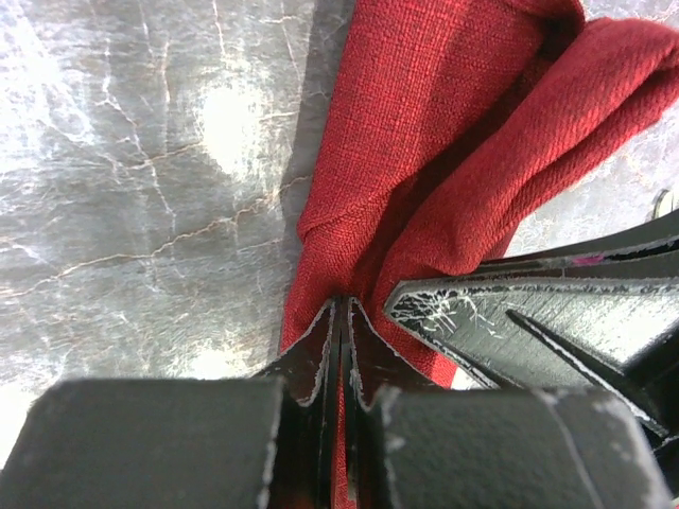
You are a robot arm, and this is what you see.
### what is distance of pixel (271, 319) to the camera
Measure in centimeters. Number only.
14.4

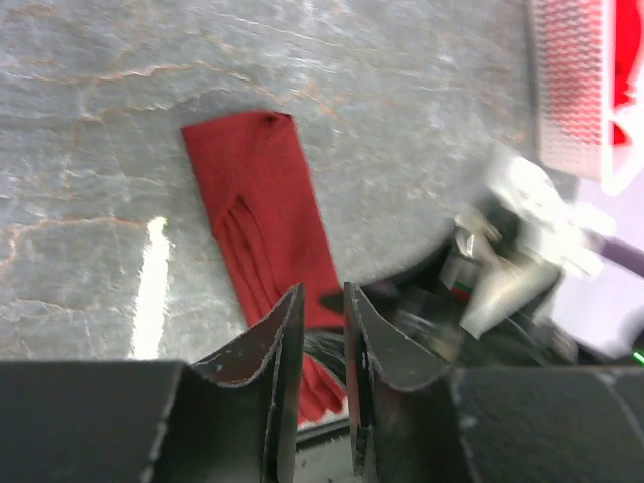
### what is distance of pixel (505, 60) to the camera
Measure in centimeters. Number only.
51.6

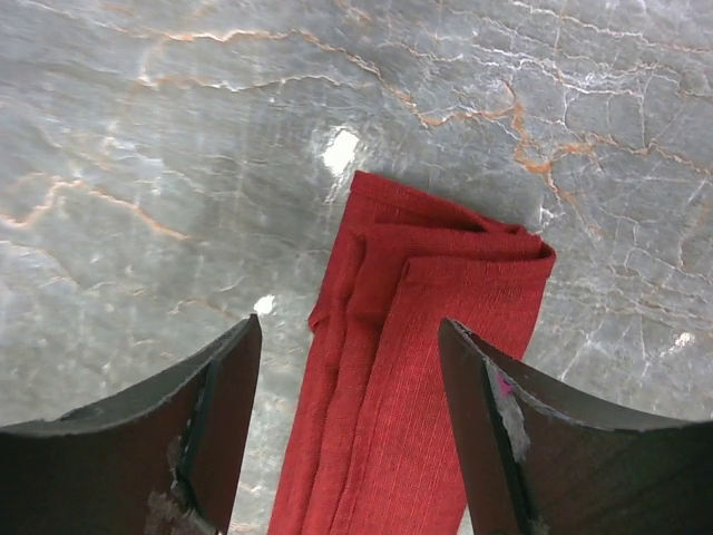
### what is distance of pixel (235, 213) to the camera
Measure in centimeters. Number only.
21.2

